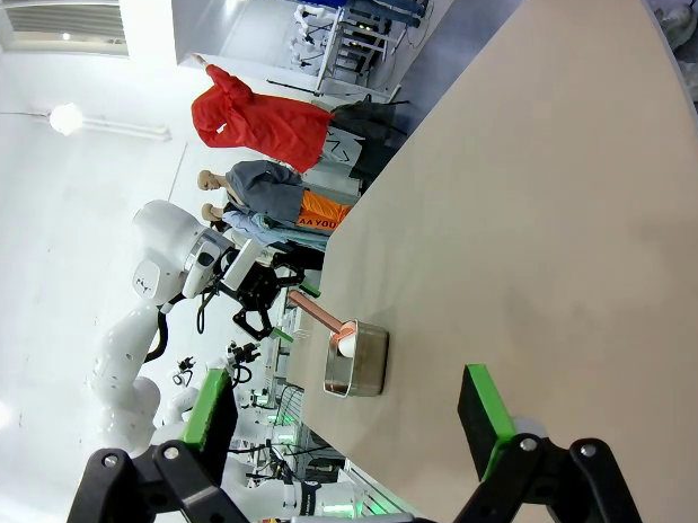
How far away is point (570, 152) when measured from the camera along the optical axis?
0.306 meters

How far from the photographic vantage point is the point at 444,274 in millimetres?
494

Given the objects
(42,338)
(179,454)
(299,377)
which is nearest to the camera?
(179,454)

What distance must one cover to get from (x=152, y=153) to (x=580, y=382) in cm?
506.3

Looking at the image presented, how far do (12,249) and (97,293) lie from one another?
50.30 inches

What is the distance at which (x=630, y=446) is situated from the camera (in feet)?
0.621

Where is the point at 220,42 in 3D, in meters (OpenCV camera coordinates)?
(-1.400, -2.388, 3.847)

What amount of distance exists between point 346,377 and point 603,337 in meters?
0.571

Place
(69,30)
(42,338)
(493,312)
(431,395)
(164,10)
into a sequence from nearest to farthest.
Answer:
(493,312) < (431,395) < (164,10) < (69,30) < (42,338)

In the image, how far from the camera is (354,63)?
14.398 feet

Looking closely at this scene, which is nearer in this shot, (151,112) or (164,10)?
(164,10)

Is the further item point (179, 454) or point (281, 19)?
point (281, 19)

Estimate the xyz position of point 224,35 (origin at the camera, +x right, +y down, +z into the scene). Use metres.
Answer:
(-1.361, -2.478, 3.854)

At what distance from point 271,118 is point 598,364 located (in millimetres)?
2444

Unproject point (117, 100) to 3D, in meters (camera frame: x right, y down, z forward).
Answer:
(-2.660, -1.857, 3.919)

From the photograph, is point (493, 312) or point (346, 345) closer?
point (493, 312)

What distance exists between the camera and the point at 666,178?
203 mm

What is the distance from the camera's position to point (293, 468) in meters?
2.000

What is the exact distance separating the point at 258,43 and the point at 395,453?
4417mm

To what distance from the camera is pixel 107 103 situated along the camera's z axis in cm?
391.8

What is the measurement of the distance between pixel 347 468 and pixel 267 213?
109.39 inches

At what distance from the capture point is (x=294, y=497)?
920mm

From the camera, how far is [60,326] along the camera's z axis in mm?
3727
